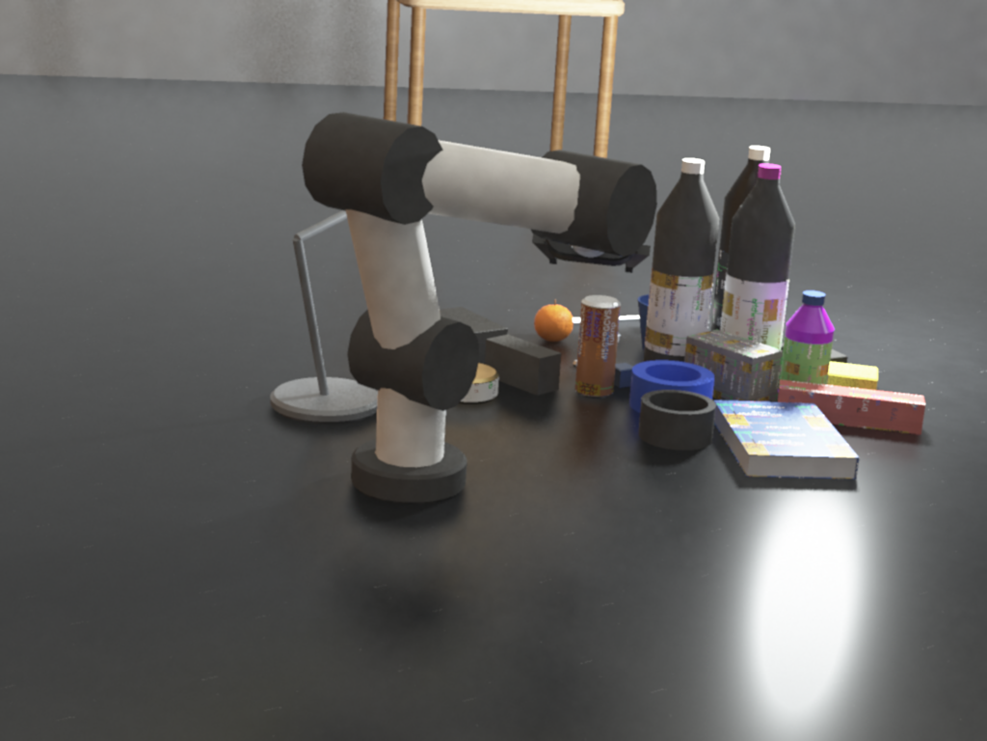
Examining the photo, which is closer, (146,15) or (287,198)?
(287,198)

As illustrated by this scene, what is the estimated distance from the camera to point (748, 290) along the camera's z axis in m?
2.112

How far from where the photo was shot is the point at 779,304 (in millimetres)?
2125

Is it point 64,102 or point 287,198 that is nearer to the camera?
point 287,198

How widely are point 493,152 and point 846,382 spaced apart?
783 mm

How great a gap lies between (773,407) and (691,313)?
213mm

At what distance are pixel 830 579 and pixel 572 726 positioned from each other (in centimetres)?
42.0

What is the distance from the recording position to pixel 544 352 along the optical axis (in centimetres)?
207.9

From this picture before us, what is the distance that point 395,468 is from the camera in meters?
1.688

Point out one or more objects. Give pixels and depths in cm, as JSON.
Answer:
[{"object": "block", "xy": [523, 364], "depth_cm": 207.8}, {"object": "box", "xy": [736, 366], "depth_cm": 206.0}]

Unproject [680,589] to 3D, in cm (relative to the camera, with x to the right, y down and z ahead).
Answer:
(18.8, 21.9, 151.5)

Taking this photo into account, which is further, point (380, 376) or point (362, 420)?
point (362, 420)

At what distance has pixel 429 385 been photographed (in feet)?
5.379

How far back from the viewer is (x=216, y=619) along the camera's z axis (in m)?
1.397

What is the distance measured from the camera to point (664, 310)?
7.005 ft

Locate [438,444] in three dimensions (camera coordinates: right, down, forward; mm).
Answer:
(-62, 83, 1705)

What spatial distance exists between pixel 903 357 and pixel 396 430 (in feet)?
3.277

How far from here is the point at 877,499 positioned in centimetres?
177.5
